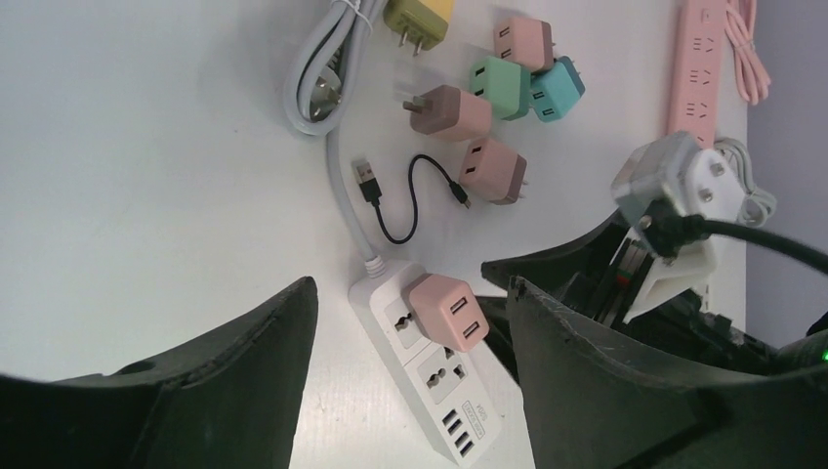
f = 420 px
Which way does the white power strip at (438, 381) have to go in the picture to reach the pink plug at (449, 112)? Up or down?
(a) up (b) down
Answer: a
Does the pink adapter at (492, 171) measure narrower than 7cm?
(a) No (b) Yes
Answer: b
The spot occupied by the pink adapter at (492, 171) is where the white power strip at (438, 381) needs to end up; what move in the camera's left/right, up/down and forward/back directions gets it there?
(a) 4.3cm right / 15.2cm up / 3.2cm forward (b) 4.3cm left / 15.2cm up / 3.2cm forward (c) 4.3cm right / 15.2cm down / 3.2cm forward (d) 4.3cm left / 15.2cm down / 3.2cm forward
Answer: a
